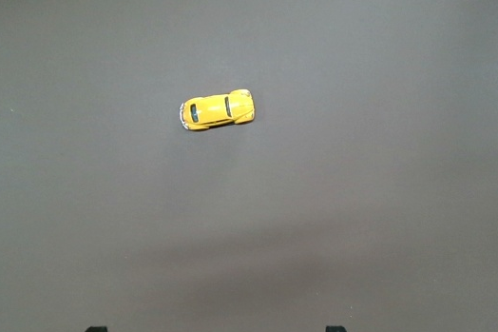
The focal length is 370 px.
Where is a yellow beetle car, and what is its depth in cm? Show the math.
Location: (201, 113)
Opposite edges: (180, 118), (252, 104)
Span in the image = √((252 − 180)² + (118 − 104)²) = 73 px
Physical span ≈ 10.9 cm
Distance = focal length × physical span ÷ span in the image = 370 × 10.9 ÷ 73 = 55.2 cm
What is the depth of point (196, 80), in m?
0.55
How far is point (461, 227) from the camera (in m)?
0.58
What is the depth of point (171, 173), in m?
0.57
